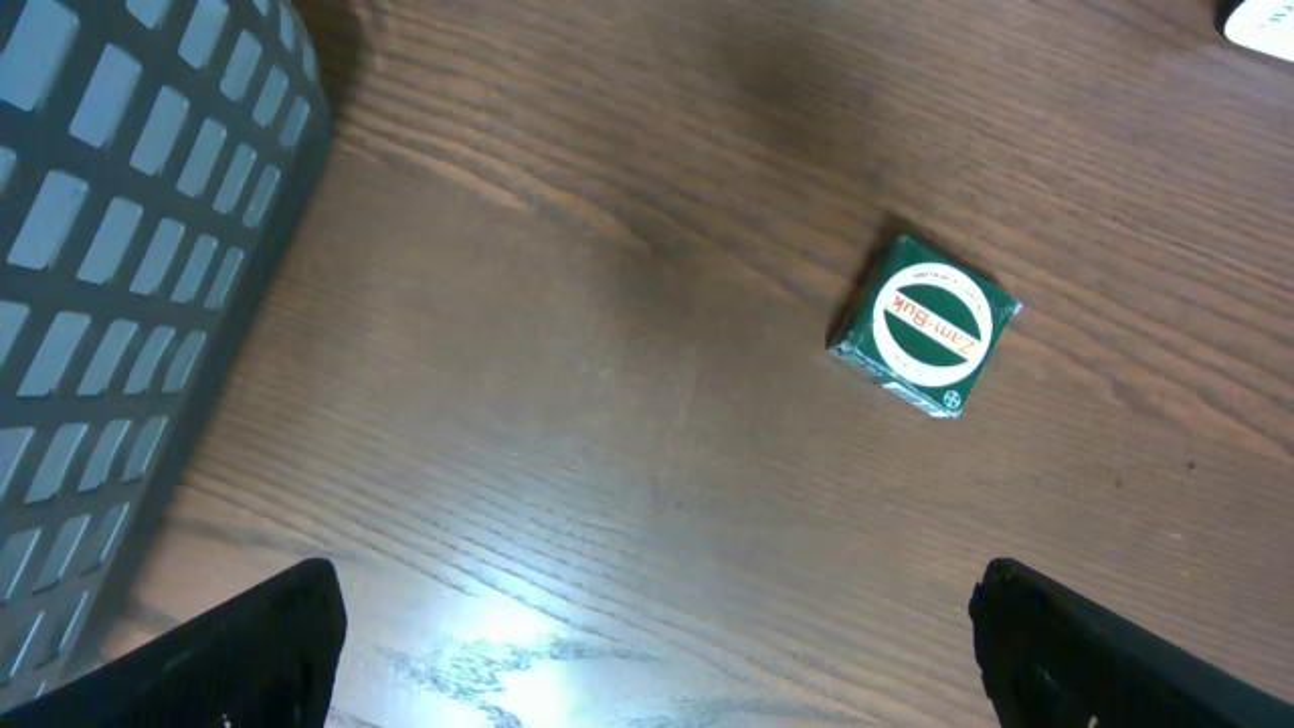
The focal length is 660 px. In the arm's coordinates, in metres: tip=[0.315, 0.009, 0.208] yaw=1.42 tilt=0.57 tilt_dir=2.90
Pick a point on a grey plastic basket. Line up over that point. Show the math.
Grey plastic basket: pixel (168, 124)
Spot straight below the gripper: (620, 485)
Offset right in the picture ≈ -0.142 m
Offset up in the picture ≈ 0.116 m
Picture right, in the arm's axes = (cos(yaw), sin(yaw)) = (cos(1.42), sin(1.42)) = (0.150, 0.989)
Picture up, in the arm's axes = (-sin(yaw), cos(yaw)) = (-0.989, 0.150)
Move = offset right × picture right + offset up × picture up = -0.142 × (0.150, 0.989) + 0.116 × (-0.989, 0.150) = (-0.136, -0.123) m
New position = tip + move = (0.315, 0.009) + (-0.136, -0.123) = (0.179, -0.114) m
Length of the move = √((-0.136)² + (-0.123)²) = 0.183 m
Lined up before the move (within 0.02 m)? 0.183 ≥ 0.02, so no
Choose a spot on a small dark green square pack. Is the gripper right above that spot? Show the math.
Small dark green square pack: pixel (918, 336)
Spot straight below the gripper: (620, 485)
Offset right in the picture ≈ 0.134 m
Offset up in the picture ≈ 0.070 m
Picture right, in the arm's axes = (cos(yaw), sin(yaw)) = (cos(1.42), sin(1.42)) = (0.150, 0.989)
Picture up, in the arm's axes = (-sin(yaw), cos(yaw)) = (-0.989, 0.150)
Move = offset right × picture right + offset up × picture up = 0.134 × (0.150, 0.989) + 0.070 × (-0.989, 0.150) = (-0.049, 0.143) m
New position = tip + move = (0.315, 0.009) + (-0.049, 0.143) = (0.266, 0.152) m
Length of the move = √((-0.049)² + 0.143²) = 0.151 m
Lined up (within 0.02 m)? 0.151 ≥ 0.02, so no
